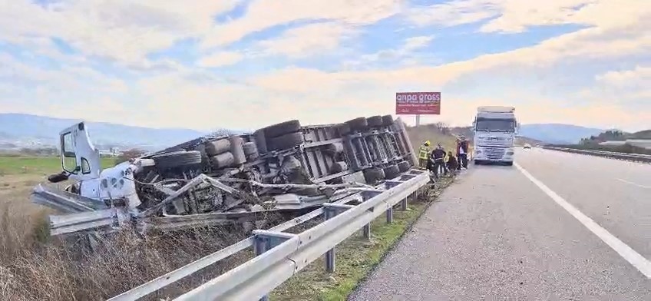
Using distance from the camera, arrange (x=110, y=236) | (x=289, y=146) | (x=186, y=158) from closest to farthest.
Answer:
(x=110, y=236) < (x=186, y=158) < (x=289, y=146)

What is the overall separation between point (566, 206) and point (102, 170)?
826 centimetres

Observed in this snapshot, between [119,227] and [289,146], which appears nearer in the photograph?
[119,227]

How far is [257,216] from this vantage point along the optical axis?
24.8 ft

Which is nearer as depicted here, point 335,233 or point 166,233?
point 335,233

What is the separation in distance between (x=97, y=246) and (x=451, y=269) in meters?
4.21

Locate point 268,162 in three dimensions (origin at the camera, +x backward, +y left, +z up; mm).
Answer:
(-9539, 1067, -222)

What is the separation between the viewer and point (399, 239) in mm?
6582

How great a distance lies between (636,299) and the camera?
4.24 m

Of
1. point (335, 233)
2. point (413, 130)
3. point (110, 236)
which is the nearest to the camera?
point (335, 233)

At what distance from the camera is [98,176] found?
24.8 feet

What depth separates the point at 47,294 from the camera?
4.91m

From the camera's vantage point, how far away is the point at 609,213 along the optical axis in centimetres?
888

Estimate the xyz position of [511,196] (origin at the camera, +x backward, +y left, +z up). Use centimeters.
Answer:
(-1152, -419, -103)

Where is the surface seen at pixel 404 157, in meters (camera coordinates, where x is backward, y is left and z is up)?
(-13.94, -2.14, -0.18)

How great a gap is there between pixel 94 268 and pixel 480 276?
397 centimetres

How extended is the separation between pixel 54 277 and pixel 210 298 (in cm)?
345

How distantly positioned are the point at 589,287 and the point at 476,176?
13.4 m

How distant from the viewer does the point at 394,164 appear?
1298 centimetres

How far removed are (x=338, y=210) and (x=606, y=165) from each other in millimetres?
24457

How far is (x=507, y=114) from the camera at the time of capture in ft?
87.1

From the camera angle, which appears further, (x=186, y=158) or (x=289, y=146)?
(x=289, y=146)

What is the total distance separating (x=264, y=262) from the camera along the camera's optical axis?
342cm
